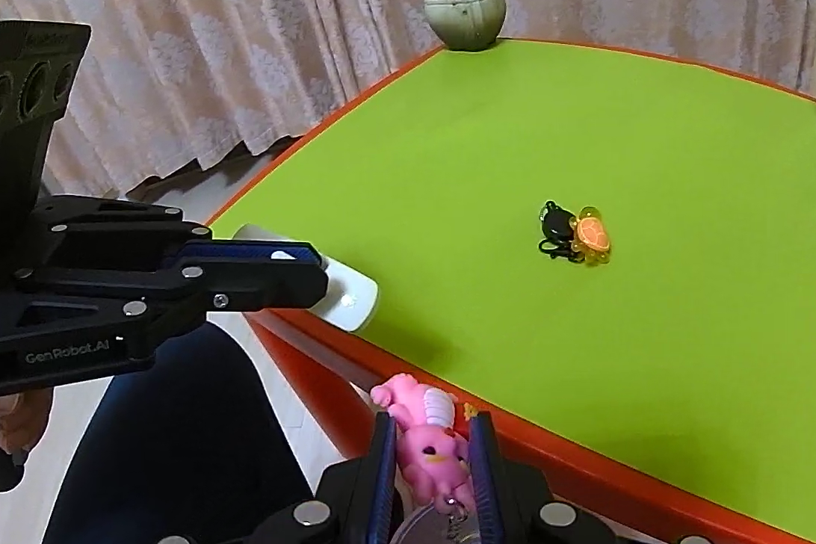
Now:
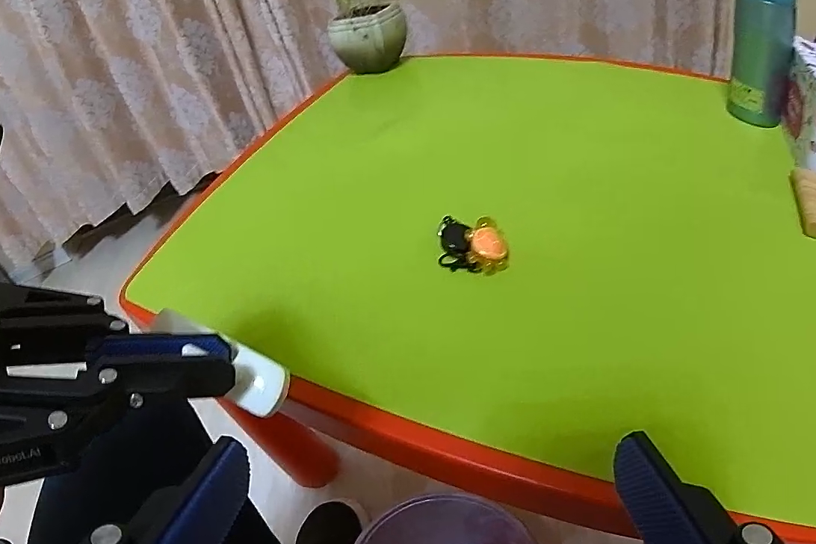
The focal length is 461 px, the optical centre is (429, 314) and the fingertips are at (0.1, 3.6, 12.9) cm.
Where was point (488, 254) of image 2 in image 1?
[593, 245]
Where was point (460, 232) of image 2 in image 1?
[564, 219]
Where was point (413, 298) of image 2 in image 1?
[508, 280]
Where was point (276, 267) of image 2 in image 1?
[364, 229]
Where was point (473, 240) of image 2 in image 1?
[577, 228]
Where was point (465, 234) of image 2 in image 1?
[569, 221]
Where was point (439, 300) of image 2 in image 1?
[535, 285]
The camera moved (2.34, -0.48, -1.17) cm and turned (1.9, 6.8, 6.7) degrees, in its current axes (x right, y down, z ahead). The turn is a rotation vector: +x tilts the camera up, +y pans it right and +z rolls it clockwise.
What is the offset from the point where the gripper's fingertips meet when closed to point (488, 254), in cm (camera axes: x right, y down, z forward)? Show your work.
Same point in image 1: (593, 245)
Lens distortion: too large to triangulate
Depth by eye ≈ 28.8 cm
Right of the camera = (x - centre x) × depth / focal length = (488 - 429) × 28.8 / 461 = 3.7 cm
Down from the camera = (y - centre y) × depth / focal length = (254 - 314) × 28.8 / 461 = -3.7 cm
From the fingertips = (right, down, depth) - fingertips = (3.7, -3.7, 28.8) - (0.1, 3.6, 12.9) = (3.6, -7.3, 15.9) cm
Would closing now pinch that exact spot? no
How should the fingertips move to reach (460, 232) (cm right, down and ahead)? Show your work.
Same point in image 1: (564, 219)
Lens distortion: too large to triangulate
Depth by eye ≈ 31.1 cm
Right of the camera = (x - centre x) × depth / focal length = (460 - 429) × 31.1 / 461 = 2.1 cm
Down from the camera = (y - centre y) × depth / focal length = (232 - 314) × 31.1 / 461 = -5.5 cm
From the fingertips = (right, down, depth) - fingertips = (2.1, -5.5, 31.1) - (0.1, 3.6, 12.9) = (2.0, -9.1, 18.2) cm
Would closing now pinch that exact spot? no
